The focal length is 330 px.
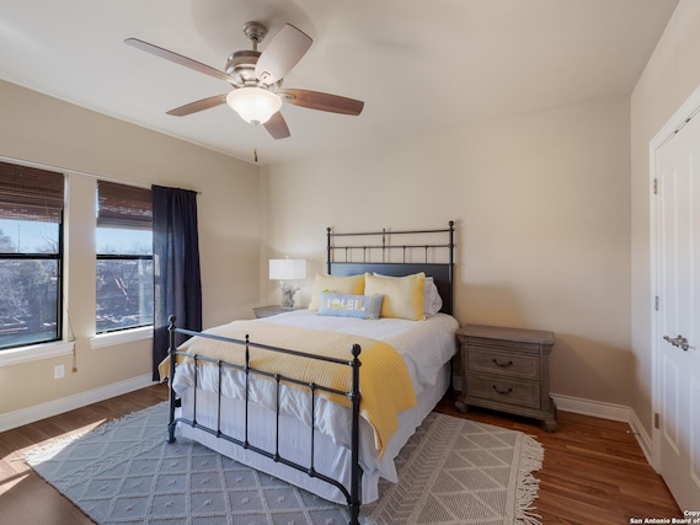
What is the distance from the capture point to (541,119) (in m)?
3.17

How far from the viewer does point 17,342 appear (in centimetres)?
273

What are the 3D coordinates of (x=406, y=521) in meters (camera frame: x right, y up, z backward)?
(0.29, -1.33, -1.72)

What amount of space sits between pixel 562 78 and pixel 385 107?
139cm

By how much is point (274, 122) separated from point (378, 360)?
174 centimetres

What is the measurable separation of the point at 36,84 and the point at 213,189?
72.8 inches

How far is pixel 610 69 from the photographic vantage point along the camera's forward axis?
2512 mm

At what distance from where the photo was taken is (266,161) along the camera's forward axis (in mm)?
4748

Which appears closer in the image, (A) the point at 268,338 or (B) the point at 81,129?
(A) the point at 268,338

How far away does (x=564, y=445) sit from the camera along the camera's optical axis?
248 centimetres

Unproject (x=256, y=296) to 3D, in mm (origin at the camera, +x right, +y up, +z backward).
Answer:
(-1389, -507, -4908)

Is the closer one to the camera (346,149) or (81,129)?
(81,129)

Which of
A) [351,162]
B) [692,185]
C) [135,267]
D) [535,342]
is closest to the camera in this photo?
[692,185]

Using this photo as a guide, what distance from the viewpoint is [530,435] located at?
2.61 metres

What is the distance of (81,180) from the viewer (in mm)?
3037

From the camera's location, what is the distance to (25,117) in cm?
269

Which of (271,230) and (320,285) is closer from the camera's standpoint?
(320,285)

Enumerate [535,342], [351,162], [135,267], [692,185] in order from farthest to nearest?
1. [351,162]
2. [135,267]
3. [535,342]
4. [692,185]

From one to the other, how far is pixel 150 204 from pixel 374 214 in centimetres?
251

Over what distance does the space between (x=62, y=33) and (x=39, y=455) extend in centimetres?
280

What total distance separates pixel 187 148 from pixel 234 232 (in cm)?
119

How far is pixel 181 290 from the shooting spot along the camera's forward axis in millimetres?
3724

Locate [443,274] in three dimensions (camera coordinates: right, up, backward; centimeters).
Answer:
(98, -13, -356)
